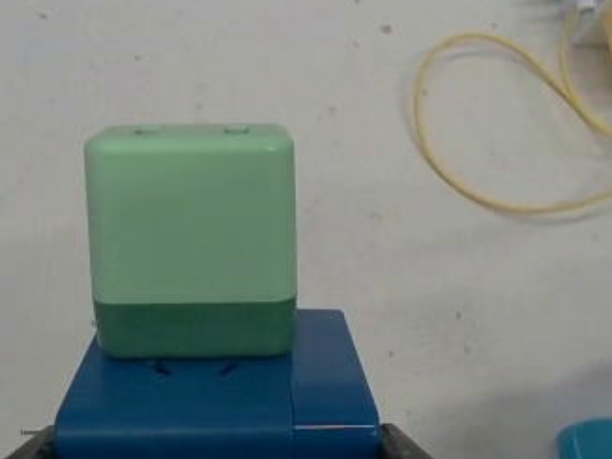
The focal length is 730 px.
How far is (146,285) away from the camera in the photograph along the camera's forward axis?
139 millimetres

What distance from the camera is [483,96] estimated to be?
0.451m

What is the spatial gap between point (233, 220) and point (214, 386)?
0.031 meters

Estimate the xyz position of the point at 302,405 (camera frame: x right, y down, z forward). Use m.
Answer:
(-0.001, 0.032, 0.130)

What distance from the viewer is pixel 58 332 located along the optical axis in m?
0.342

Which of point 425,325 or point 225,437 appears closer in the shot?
point 225,437

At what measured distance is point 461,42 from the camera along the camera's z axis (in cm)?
46.5

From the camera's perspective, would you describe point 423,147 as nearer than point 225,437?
No

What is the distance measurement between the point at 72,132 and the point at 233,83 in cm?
9.4

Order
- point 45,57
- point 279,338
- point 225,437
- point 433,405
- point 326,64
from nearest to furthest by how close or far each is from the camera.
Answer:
point 225,437, point 279,338, point 433,405, point 45,57, point 326,64

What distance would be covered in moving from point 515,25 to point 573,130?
3.08 inches

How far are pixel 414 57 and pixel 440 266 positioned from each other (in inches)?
5.29

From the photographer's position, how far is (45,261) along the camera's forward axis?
0.355m

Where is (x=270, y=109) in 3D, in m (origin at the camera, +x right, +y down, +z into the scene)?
(-0.021, -0.066, 0.418)

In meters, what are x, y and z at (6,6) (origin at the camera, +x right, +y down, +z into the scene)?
(-0.167, -0.124, 0.412)

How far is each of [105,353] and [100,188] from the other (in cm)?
3.3

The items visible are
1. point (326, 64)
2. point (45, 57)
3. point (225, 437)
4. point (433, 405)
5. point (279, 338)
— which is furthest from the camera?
point (326, 64)

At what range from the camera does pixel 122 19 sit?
42.3 cm

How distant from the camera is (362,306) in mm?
380

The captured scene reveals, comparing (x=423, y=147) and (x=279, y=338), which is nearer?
(x=279, y=338)

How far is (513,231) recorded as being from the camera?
0.417 m

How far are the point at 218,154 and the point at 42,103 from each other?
0.290 metres

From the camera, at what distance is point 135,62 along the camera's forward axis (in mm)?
413
